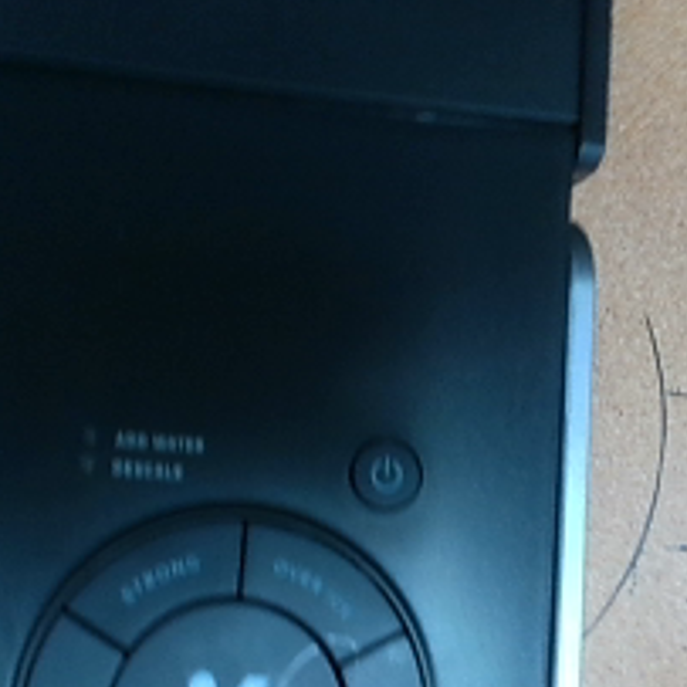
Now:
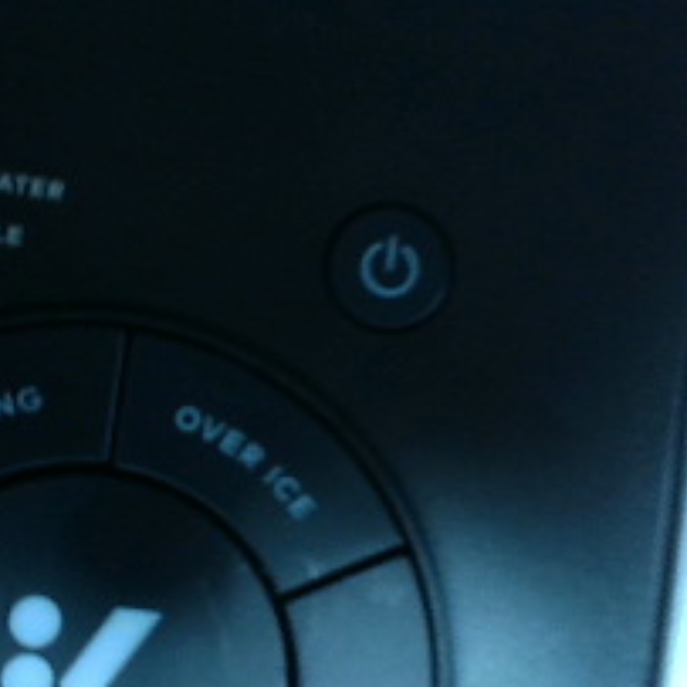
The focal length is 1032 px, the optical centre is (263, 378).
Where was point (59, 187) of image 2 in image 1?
[201, 441]
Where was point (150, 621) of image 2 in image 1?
[265, 681]
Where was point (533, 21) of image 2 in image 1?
[450, 331]
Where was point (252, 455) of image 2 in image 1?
[316, 584]
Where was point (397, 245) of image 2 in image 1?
[389, 459]
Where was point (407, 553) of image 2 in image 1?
[406, 632]
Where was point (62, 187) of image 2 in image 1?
[203, 441]
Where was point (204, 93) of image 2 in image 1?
[275, 383]
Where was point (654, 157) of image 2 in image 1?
[523, 400]
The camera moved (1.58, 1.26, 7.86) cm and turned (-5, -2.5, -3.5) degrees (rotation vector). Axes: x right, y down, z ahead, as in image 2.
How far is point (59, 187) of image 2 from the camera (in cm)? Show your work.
Same point in image 1: (201, 441)
Lens distortion: small
Without the rotation = (201, 441) rotated by (5, 2.5, 3.5) degrees = (245, 348)
Parallax in x = 245 - 59 = 186 px
Pixels from centre = 245 - 263 = -18 px
Depth = (focal length · move right - pixels from centre · move ahead) / parallax = (1032 · 1.58 - (-18) · 7.86) / 186 = (1630.56 - (-141.48)) / 186 = 1772.04 / 186 = 9.5 cm
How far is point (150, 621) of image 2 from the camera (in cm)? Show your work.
Same point in image 1: (265, 681)
Lens distortion: small
Without the rotation = (265, 681) rotated by (5, 2.5, 3.5) degrees = (294, 587)
Parallax in x = 294 - 150 = 144 px
Pixels from centre = 294 - 263 = 31 px
Depth = (focal length · move right - pixels from centre · move ahead) / parallax = (1032 · 1.58 - 31 · 7.86) / 144 = (1630.56 - 243.66) / 144 = 1386.9 / 144 = 9.6 cm
